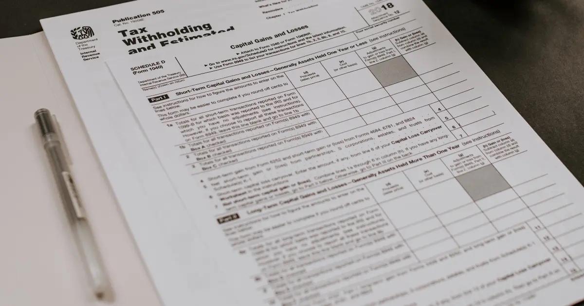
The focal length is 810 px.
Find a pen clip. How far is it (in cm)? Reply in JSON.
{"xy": [62, 141], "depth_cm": 55.0}
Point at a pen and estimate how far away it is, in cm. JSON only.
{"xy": [73, 203], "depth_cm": 51.4}
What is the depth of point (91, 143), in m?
0.550
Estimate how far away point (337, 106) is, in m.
0.587
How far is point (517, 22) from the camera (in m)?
0.671
